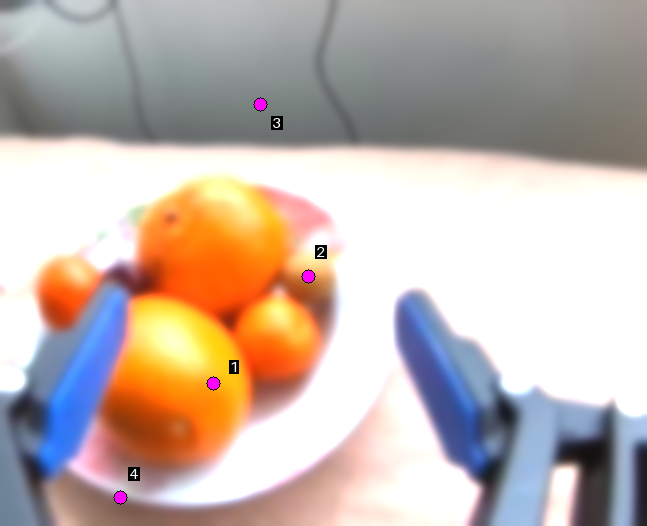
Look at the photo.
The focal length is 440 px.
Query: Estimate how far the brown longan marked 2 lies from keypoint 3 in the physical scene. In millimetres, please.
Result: ~306 mm
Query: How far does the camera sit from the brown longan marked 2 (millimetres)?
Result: ~192 mm
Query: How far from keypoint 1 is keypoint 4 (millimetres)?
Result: ~87 mm
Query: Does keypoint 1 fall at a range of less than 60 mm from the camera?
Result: nope
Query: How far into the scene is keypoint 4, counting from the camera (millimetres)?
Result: ~162 mm
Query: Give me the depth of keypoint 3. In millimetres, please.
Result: ~439 mm
